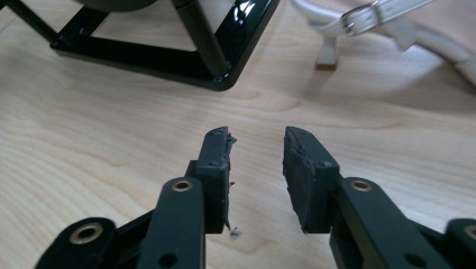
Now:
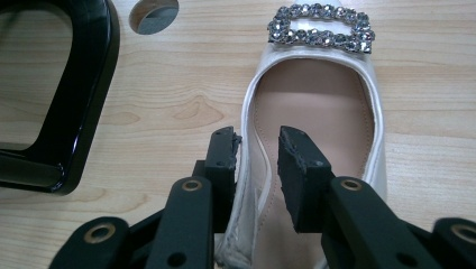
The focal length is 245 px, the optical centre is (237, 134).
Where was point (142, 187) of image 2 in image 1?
[295, 95]
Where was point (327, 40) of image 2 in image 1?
out of view
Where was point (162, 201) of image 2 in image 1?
[315, 108]
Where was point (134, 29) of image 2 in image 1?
out of view
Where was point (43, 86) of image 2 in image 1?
[209, 15]
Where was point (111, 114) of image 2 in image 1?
[271, 38]
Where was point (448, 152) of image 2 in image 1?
out of view
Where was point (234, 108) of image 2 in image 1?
hidden
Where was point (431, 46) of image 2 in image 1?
out of view
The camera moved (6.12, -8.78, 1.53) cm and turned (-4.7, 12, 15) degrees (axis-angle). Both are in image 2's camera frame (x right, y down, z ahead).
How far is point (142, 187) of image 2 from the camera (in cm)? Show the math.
Match in image 1: (295, 95)
Lens distortion: small
Corrected for the turn = (295, 95) rotated by (4.7, -12, -15) degrees = (229, 68)
Parallax in y = 68 - 187 = -119 px
Pixels from centre = 68 - 134 = -66 px
Depth = (focal length * move down - pixels from centre * move ahead) / parallax = (245 * (-8.78) - (-66) * 1.53) / (-119) = (-2151.1 - (-100.98)) / (-119) = -2050.12 / (-119) = 17.2 cm
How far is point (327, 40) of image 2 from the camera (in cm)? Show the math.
Match in image 1: out of view, so can't triangulate
Estimated depth ~ 12.6 cm
